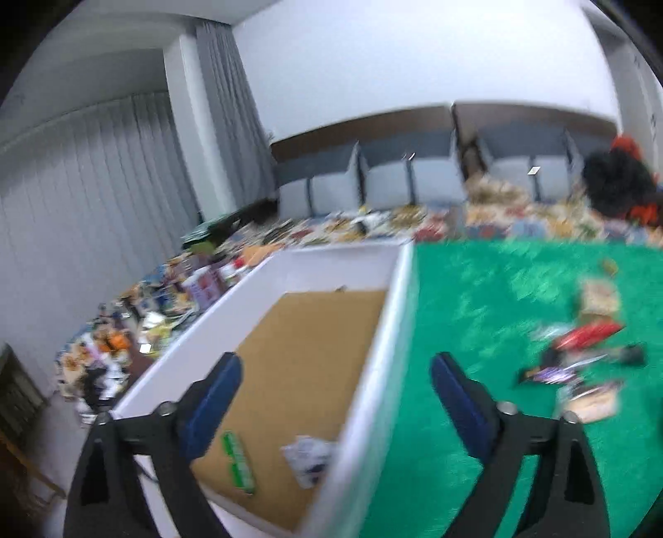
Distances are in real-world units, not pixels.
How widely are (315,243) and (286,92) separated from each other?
1304mm

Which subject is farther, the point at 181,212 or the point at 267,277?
the point at 181,212

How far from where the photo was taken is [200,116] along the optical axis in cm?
136.3

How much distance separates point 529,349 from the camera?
0.887 feet

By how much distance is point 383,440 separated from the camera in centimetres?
23.1

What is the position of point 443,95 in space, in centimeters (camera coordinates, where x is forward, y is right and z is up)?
(110.8, 64.6, 112.0)

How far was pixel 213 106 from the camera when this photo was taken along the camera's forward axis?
1382 millimetres

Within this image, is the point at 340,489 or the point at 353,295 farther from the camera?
the point at 353,295

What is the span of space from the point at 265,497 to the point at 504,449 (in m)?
0.271

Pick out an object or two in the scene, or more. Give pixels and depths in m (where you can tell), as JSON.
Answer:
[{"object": "white wrapper", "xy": [309, 455], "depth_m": 0.238}, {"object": "white box", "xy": [369, 364]}, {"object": "green stick pack", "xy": [238, 462], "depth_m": 0.235}]

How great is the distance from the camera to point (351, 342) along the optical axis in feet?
1.332

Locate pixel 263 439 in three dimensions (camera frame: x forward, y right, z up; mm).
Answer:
(270, -90, -195)

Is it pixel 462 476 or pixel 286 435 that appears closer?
pixel 462 476

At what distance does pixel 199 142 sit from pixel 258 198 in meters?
0.644

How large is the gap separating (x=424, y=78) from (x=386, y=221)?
100.0cm

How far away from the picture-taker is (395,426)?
0.248m

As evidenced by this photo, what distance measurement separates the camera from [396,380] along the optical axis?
28.8cm

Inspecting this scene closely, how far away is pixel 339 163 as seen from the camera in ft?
4.610
